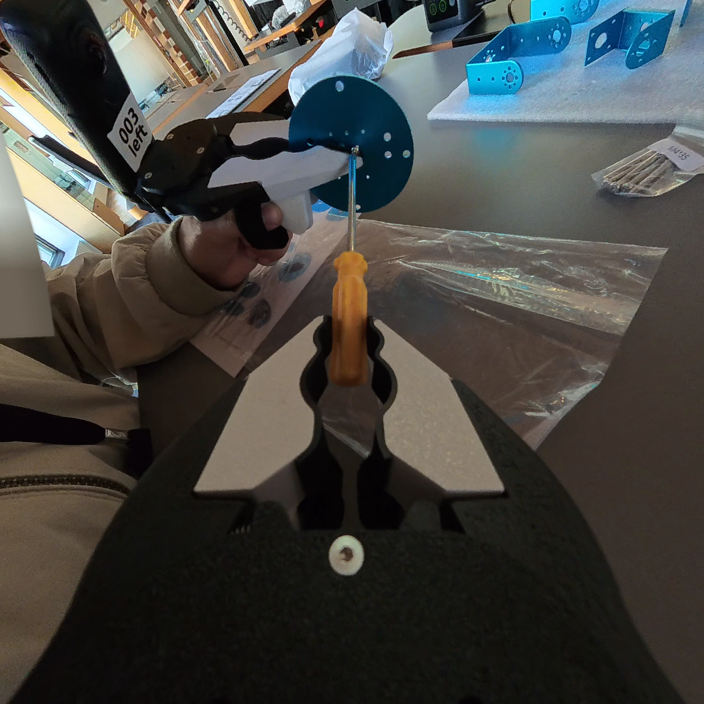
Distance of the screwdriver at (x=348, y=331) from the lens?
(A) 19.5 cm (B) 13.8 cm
(B)
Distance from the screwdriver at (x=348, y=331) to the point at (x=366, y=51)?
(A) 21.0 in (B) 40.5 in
(A)
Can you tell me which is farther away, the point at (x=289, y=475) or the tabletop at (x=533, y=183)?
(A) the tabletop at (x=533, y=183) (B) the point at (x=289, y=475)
(A)
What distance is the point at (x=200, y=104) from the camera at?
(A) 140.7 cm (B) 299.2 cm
(A)
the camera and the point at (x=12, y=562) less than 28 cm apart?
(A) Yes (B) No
(A)
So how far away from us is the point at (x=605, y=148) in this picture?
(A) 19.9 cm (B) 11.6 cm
(A)
